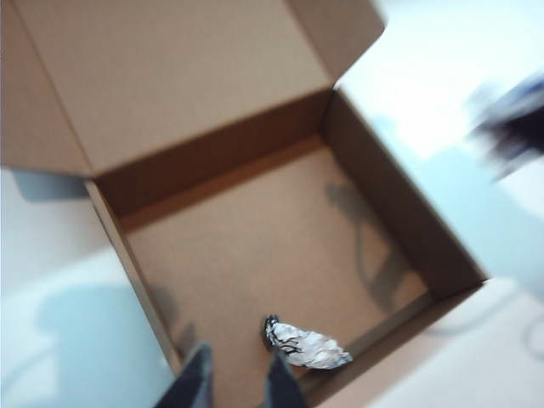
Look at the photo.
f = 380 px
tool tip to the box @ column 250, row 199, distance please
[a] 239 mm
[b] 112 mm
a
